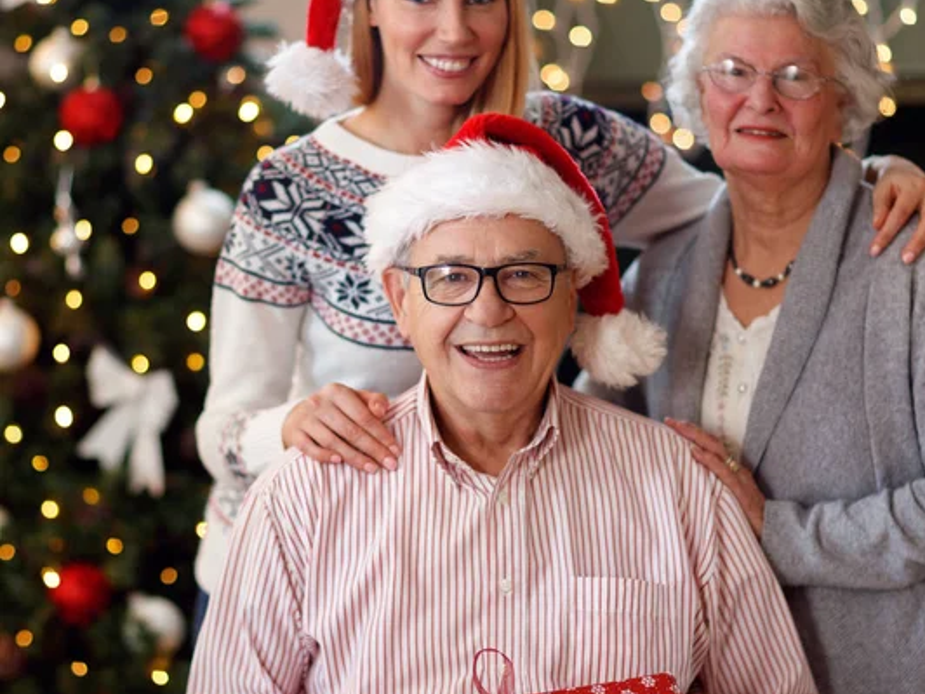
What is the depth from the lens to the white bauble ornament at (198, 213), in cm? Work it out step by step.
Edge pixels: (217, 189), (186, 250)
Real size parallel to the image plane ≈ 15.3 cm
Size in the image = √((217 − 186)² + (250 − 189)²) = 68 px
Focal length ≈ 1220 px
Depth = focal length × real size ÷ size in the image = 1220 × 15.3 ÷ 68 = 274.5 cm
